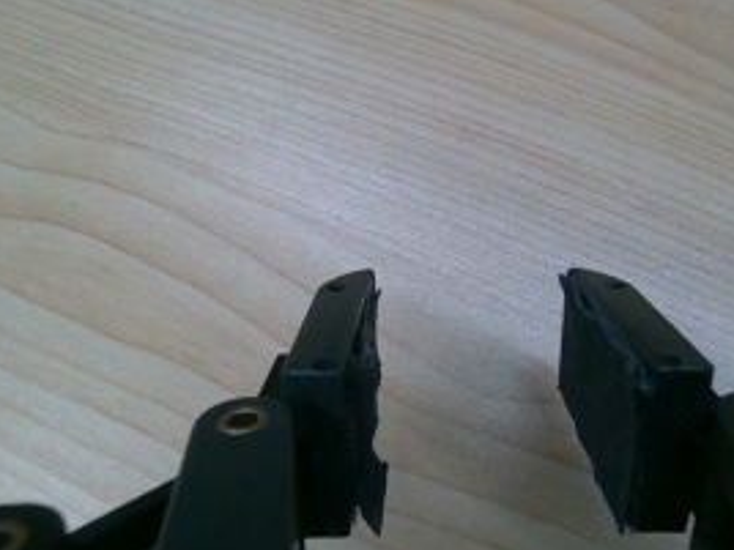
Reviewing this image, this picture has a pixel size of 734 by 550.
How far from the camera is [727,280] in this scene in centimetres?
12.1

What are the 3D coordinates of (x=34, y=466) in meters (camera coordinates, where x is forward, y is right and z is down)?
(0.127, -0.067, 0.039)

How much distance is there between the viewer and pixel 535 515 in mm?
108

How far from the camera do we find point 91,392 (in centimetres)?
13.1

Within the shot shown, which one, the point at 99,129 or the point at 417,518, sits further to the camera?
the point at 99,129

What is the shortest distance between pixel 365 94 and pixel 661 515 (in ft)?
0.391

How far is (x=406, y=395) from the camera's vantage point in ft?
0.398

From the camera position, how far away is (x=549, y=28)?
0.509ft

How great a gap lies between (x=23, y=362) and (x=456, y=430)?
96 mm

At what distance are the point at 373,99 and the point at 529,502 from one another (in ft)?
0.336

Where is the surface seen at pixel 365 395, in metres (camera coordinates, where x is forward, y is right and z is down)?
(0.079, 0.000, 0.016)

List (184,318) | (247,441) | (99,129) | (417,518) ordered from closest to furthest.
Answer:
(247,441) < (417,518) < (184,318) < (99,129)

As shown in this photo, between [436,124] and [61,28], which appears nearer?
[436,124]

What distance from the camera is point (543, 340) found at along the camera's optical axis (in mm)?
122

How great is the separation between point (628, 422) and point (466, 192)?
0.258 feet

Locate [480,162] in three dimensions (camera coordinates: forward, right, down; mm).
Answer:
(142, 28, -27)

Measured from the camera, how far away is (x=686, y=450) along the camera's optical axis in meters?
0.068

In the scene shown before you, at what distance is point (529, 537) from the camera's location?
0.352ft

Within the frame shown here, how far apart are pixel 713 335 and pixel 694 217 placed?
0.028 m

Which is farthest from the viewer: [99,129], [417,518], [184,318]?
[99,129]

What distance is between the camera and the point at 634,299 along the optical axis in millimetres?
83

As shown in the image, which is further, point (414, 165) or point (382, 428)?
point (414, 165)
